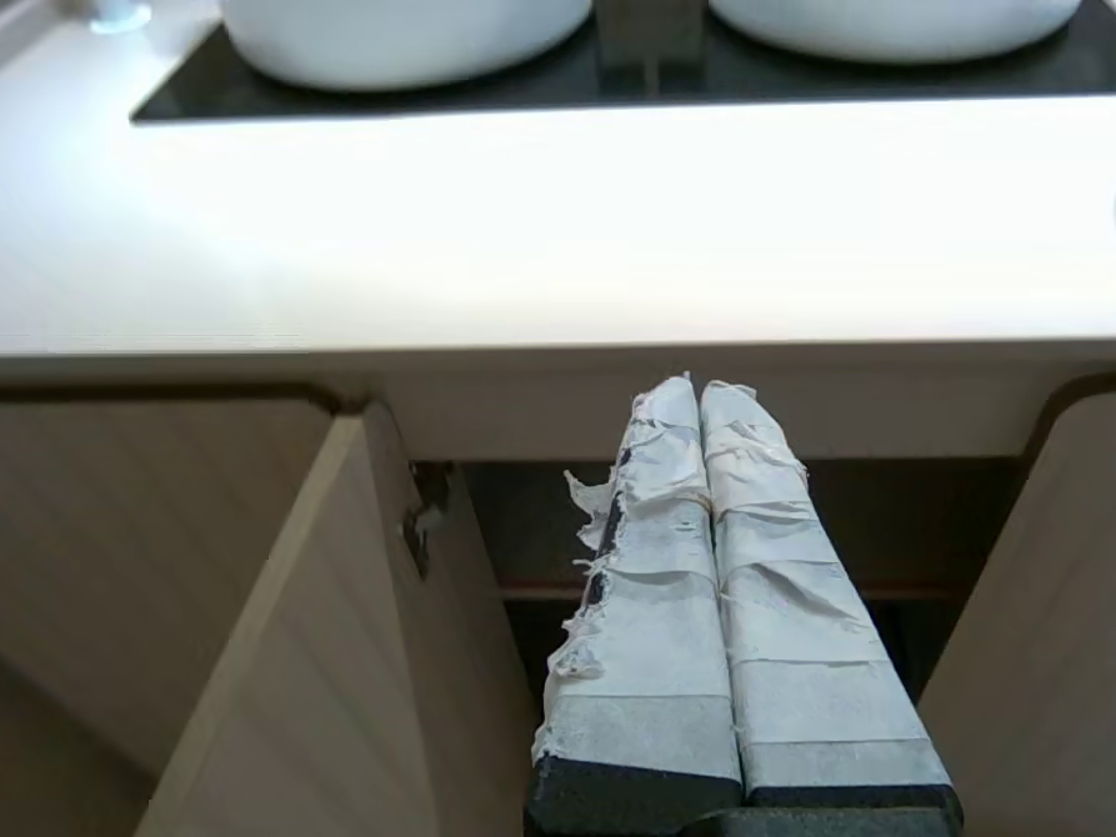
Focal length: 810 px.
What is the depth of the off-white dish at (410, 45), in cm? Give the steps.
Physical span: about 25.5 cm
Opposite edges: (236, 45), (553, 45)
Apparent span = 553 - 236 = 317 px
Distance from the camera = focal length * physical span / apparent span = 810 * 25.5 / 317 = 65.2 cm
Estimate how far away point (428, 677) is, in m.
0.58
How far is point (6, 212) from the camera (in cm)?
56.1
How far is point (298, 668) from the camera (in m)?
0.40
